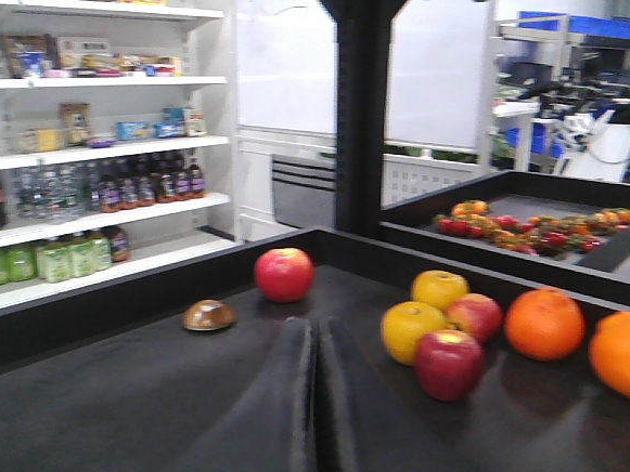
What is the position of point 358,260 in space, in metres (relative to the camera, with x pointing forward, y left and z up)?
(1.003, -0.080, -0.046)

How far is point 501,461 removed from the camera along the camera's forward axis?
0.533 metres

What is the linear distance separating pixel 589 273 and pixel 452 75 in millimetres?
906

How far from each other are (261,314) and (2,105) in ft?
6.750

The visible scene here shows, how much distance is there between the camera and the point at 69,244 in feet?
7.762

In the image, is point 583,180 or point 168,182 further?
point 168,182

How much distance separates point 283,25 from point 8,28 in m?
1.188

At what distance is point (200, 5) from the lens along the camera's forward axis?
2.844 m

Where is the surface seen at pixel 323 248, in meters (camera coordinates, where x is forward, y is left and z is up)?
(1.060, -0.016, -0.025)

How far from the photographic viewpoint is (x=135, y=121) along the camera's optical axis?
267.3cm

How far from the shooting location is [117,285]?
0.789m

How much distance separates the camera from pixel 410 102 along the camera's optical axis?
169.0 centimetres

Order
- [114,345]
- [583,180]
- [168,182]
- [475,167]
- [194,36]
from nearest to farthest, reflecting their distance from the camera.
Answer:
[114,345]
[583,180]
[475,167]
[168,182]
[194,36]

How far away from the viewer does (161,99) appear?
9.215ft

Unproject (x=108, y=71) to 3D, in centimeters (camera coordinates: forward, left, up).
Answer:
(239.3, 91.8, 73.3)

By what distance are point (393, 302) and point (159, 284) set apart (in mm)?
376

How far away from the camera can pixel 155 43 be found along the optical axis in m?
2.721

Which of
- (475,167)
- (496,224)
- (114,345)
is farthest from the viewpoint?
(475,167)

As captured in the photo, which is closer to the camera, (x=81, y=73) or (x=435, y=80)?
(x=435, y=80)

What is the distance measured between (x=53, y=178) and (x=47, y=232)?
0.234 metres

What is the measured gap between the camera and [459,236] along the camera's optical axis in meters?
1.235

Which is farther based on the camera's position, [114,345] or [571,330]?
[114,345]

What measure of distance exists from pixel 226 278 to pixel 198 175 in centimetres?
186.3
